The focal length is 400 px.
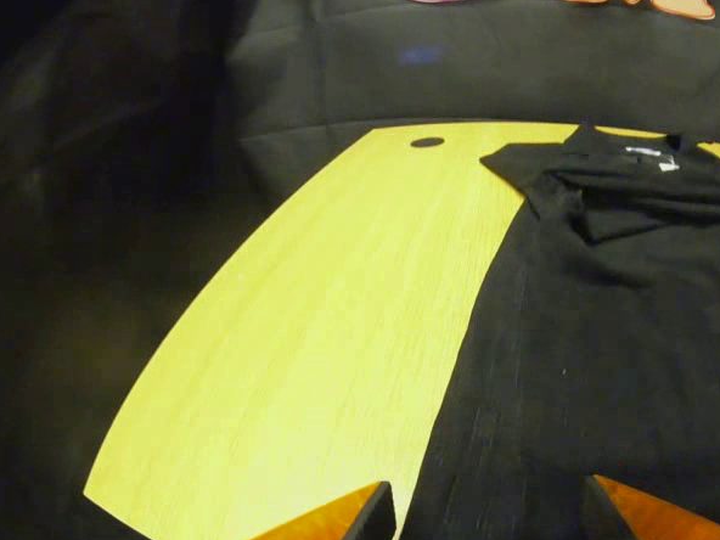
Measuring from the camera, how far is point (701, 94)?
490mm

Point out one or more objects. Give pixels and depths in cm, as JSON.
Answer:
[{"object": "garment", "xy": [664, 369], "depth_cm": 15.5}]

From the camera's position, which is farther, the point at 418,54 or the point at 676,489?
the point at 418,54

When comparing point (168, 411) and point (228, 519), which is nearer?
point (228, 519)

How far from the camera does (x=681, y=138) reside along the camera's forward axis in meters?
0.36

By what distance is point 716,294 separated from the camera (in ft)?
0.59

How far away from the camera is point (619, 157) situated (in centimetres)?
36.5

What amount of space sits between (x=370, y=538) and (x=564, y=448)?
4.19 inches

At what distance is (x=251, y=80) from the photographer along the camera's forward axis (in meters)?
0.86

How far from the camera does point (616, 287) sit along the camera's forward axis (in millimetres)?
217

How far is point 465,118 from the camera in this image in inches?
30.71

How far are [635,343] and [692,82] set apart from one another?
0.77 m

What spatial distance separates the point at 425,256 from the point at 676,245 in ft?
0.70

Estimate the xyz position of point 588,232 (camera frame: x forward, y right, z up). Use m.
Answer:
(0.269, 0.179, 0.040)

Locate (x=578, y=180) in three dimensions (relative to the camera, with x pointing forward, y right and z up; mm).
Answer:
(300, 189, 100)

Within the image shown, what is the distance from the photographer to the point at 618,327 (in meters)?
0.19

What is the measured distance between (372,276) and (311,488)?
0.608ft

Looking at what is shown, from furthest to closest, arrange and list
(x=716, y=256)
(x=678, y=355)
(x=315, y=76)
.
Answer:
(x=315, y=76)
(x=716, y=256)
(x=678, y=355)
